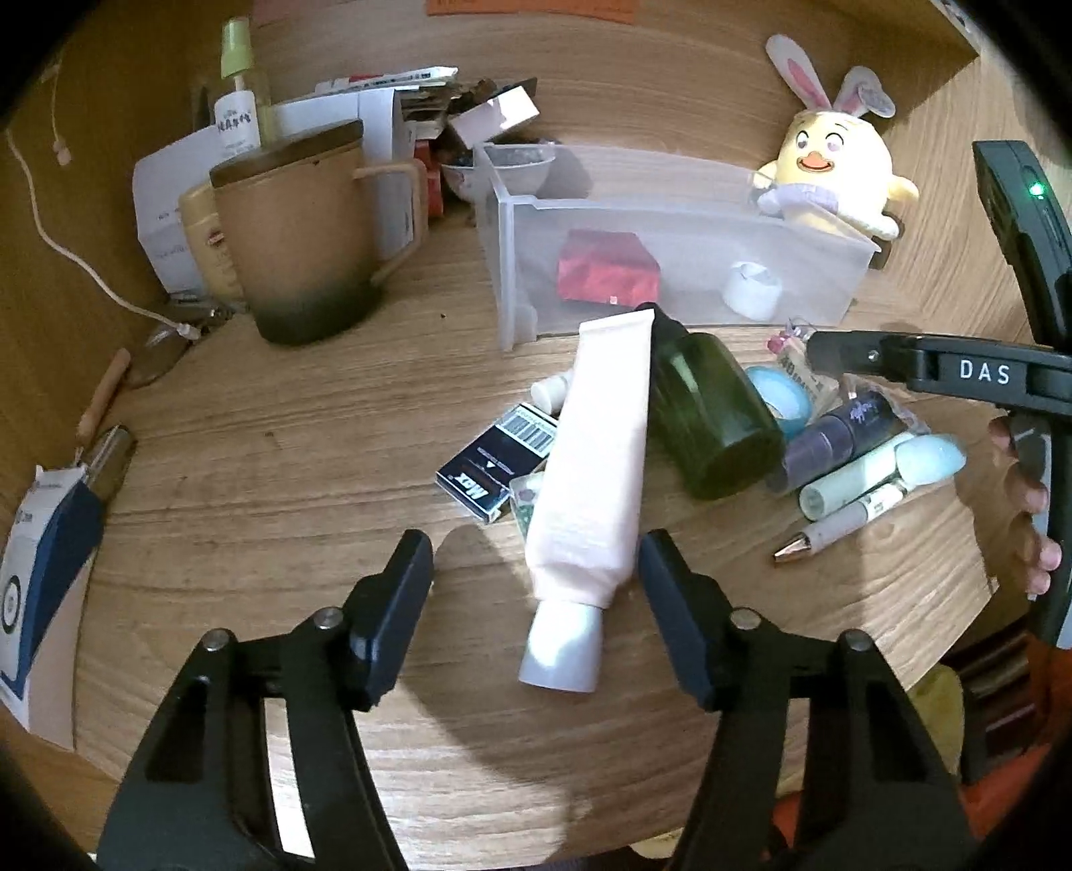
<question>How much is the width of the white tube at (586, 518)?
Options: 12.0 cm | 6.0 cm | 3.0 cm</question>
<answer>3.0 cm</answer>
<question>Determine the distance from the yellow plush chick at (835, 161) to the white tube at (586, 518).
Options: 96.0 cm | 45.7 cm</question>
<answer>45.7 cm</answer>
